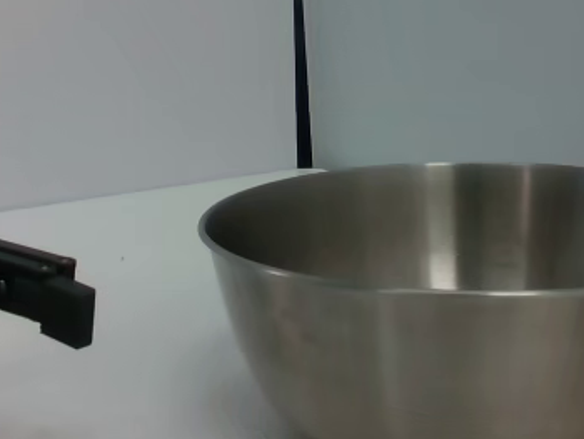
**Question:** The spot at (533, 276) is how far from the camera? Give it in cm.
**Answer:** 48.2 cm

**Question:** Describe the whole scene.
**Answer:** A shiny metal bowl sits on a white surface, cut off by the right side of the view. A black gripper part reaches in from the left. Behind them are pale, plain panels with a dark vertical strip between them.

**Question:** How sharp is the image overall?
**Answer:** Slightly soft and grainy

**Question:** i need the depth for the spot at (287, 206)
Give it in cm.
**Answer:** 48.4 cm

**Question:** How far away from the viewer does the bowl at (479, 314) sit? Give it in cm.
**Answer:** 31.5 cm

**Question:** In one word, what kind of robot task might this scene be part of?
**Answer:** Manipulation

